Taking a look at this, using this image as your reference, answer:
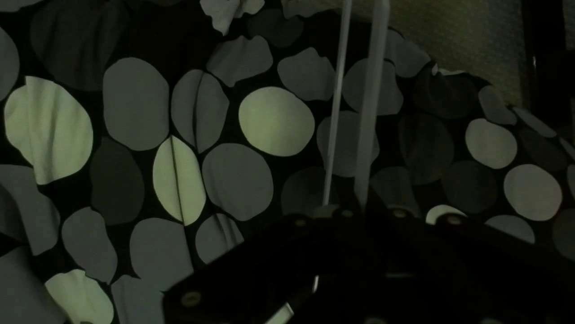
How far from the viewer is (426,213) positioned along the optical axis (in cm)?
35.2

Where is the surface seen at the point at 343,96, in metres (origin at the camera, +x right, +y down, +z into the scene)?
(0.064, -0.080, 0.394)

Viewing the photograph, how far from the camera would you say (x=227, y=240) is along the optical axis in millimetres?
371

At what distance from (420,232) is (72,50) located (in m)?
0.41

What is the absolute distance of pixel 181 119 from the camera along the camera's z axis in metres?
0.36

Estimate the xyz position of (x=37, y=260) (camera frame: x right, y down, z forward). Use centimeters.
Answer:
(-32.0, 12.4, 41.9)

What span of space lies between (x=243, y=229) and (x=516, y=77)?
96.2 cm

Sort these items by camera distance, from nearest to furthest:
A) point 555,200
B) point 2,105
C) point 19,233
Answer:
point 555,200, point 2,105, point 19,233

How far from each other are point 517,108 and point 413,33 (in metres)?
0.66

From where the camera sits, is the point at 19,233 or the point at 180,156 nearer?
the point at 180,156

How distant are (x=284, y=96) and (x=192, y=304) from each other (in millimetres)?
320

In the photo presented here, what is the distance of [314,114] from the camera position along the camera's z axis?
1.242ft

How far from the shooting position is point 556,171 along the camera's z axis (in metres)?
0.33

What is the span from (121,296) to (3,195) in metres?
0.19

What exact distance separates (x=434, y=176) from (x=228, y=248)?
23.7cm

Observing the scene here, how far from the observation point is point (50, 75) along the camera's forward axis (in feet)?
1.20

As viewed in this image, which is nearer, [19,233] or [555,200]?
[555,200]

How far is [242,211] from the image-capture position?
14.54 inches

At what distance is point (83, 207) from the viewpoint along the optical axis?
41.0 cm

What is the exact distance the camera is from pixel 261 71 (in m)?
0.39

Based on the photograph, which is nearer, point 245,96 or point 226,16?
point 245,96

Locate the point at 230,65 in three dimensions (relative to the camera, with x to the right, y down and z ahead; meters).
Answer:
(-0.071, -0.117, 0.395)

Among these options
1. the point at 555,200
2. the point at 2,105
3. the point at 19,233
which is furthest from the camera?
the point at 19,233
